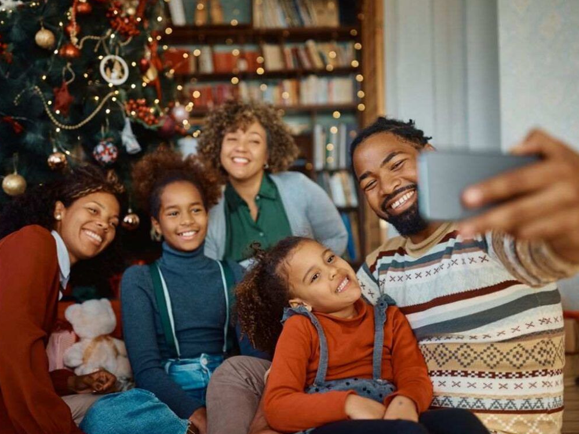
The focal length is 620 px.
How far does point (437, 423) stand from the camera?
1.26m

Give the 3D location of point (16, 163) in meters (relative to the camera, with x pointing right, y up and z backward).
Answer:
(-1.19, 0.23, -2.73)

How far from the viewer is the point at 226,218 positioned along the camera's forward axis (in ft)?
9.02

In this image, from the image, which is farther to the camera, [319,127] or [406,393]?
[319,127]

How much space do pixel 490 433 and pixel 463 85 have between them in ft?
11.3

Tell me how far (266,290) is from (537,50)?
94.7 inches

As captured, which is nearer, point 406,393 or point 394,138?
point 406,393

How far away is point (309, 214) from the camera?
2872mm

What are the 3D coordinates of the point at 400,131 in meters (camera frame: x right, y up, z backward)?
(0.30, 0.23, -1.68)

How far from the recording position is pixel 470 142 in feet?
13.7

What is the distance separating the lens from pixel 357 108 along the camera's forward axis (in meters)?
5.30

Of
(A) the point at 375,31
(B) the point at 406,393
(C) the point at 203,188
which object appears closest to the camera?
(B) the point at 406,393

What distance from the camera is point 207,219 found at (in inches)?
94.9

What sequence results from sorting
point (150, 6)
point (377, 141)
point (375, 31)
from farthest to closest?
1. point (375, 31)
2. point (150, 6)
3. point (377, 141)

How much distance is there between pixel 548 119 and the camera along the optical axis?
333 centimetres

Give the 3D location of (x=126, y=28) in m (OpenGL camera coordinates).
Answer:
(-0.77, 0.88, -2.92)

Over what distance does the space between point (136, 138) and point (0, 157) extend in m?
0.62

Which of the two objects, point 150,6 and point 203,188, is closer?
point 203,188

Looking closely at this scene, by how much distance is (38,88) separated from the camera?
271cm

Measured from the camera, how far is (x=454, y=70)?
4.44m

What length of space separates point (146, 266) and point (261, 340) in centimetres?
57

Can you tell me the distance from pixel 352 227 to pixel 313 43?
5.28 ft

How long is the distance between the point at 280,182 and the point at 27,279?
144cm
